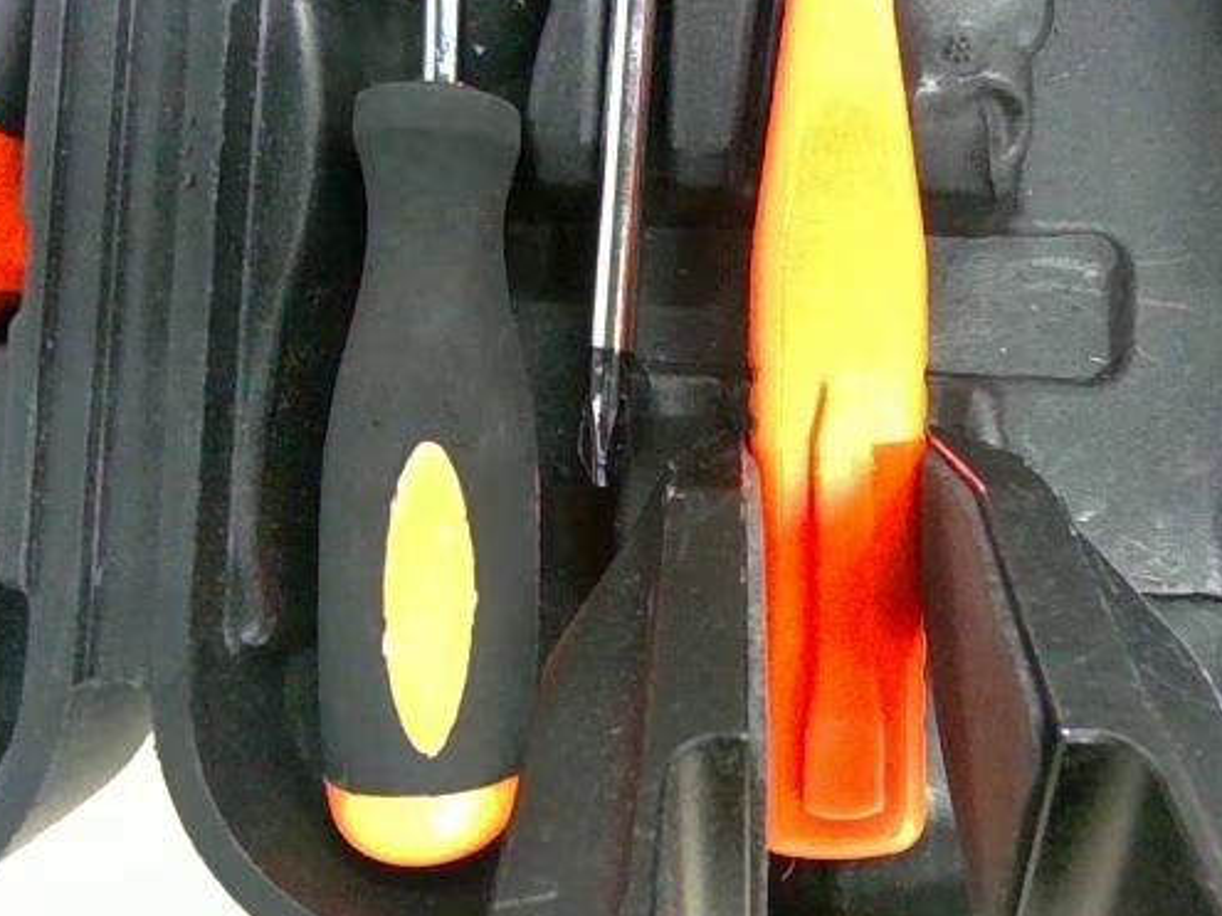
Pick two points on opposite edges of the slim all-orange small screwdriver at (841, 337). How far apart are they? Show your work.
Real size ≈ 1.7 cm
Edges: (749, 337), (929, 337)
Size in the image = 929 − 749 = 180 px
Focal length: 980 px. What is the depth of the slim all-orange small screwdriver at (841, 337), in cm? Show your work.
Depth = focal length × real size ÷ size in the image = 980 × 1.7 ÷ 180 = 9.3 cm
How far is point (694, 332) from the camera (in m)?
0.117
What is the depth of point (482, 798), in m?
0.101
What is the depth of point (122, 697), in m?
0.103
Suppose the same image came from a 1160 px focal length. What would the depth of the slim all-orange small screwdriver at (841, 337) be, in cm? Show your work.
Depth = focal length × real size ÷ size in the image = 1160 × 1.7 ÷ 180 = 11.0 cm
